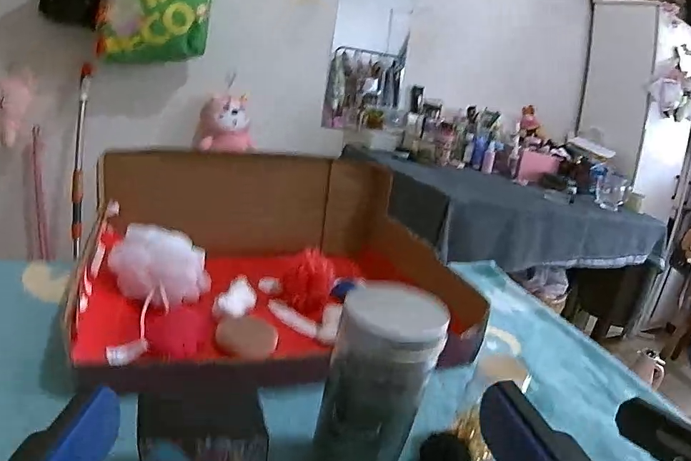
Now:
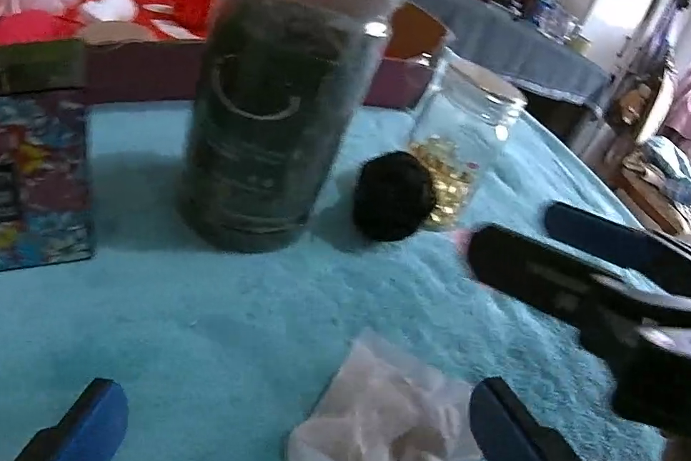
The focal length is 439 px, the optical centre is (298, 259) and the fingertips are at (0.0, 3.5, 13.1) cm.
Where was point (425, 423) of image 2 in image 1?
out of view
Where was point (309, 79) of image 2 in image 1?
[386, 416]
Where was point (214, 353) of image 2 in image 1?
out of view
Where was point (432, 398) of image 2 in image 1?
out of view
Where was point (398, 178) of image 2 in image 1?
[443, 454]
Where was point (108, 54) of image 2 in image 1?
[254, 367]
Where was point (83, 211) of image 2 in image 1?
out of view
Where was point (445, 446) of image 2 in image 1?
out of view
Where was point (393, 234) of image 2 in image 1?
out of view
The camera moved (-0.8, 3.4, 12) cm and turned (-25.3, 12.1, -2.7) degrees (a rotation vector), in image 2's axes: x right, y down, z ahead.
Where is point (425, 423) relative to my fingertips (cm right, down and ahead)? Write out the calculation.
In image 1: out of view, so can't triangulate
Depth by eye ≈ 12.5 cm
Right of the camera ≈ 3.9 cm
Down from the camera ≈ 5.1 cm
Offset = (right, down, depth) - fingertips = (3.9, 5.1, 12.5) - (0.0, 3.5, 13.1) = (3.9, 1.6, -0.6) cm
Is that point where the fingertips would close? maybe
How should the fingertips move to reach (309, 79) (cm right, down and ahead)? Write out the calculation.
In image 1: (386, 416)
Lens distortion: too large to triangulate
Depth by eye ≈ 11.8 cm
Right of the camera ≈ 0.3 cm
Down from the camera ≈ -5.1 cm
Offset = (right, down, depth) - fingertips = (0.3, -5.1, 11.8) - (0.0, 3.5, 13.1) = (0.3, -8.6, -1.3) cm
Is that point where the fingertips would close? no
